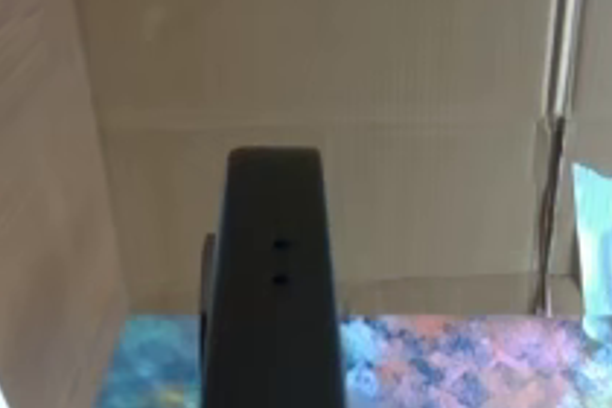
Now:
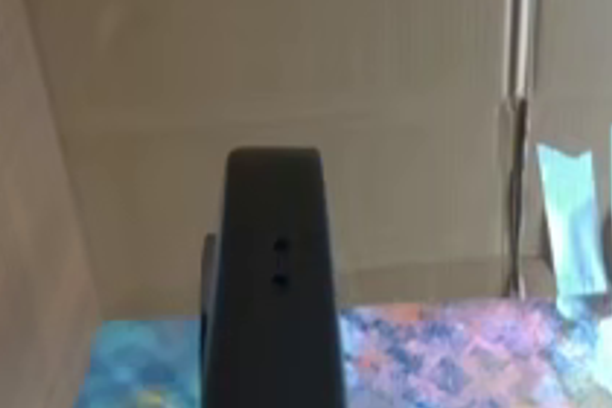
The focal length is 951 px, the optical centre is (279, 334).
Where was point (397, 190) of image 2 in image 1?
[430, 201]
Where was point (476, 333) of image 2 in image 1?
[500, 349]
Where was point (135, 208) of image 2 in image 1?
[169, 205]
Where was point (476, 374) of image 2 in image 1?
[497, 390]
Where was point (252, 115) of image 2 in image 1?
[284, 119]
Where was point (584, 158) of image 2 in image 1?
out of view
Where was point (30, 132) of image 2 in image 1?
[72, 123]
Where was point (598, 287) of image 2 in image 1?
out of view
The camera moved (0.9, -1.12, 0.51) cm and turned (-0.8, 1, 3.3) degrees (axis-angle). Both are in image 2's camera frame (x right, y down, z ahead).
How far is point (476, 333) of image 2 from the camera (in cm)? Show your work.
Match in image 1: (500, 349)
Lens distortion: small
Without the rotation = (500, 349) rotated by (0.8, -1, -3.3) degrees = (483, 323)
Shift in y = 323 − 333 = -10 px
Pixels from centre = 323 − 334 = -11 px
Depth = (focal length × move down − pixels from centre × move ahead) ÷ shift = (951 × (-1.12) − (-11) × 0.51) ÷ (-10) = (-1065.12 − (-5.61)) ÷ (-10) = -1059.51 ÷ (-10) = 106.0 cm
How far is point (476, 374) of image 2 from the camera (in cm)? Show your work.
Match in image 1: (497, 390)
Lens distortion: small
Without the rotation = (497, 390) rotated by (0.8, -1, -3.3) degrees = (482, 364)
Shift in y = 364 − 374 = -10 px
Pixels from centre = 364 − 334 = 30 px
Depth = (focal length × move down − pixels from centre × move ahead) ÷ shift = (951 × (-1.12) − 30 × 0.51) ÷ (-10) = (-1065.12 − 15.3) ÷ (-10) = -1080.42 ÷ (-10) = 108.0 cm
